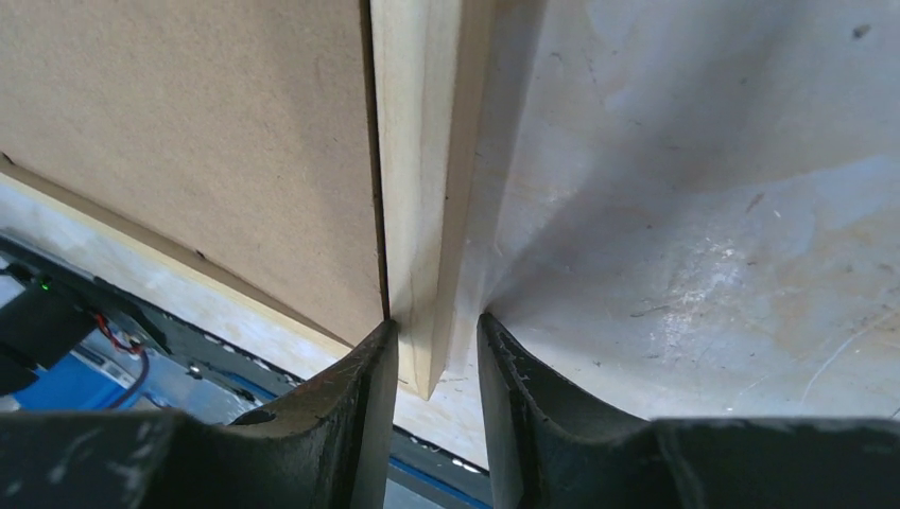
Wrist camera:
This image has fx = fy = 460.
**Question:** Give the distance from the end effector fingertips to the brown board at (183, 105). Tell me briefly.
**Answer:** About 4.2 inches.

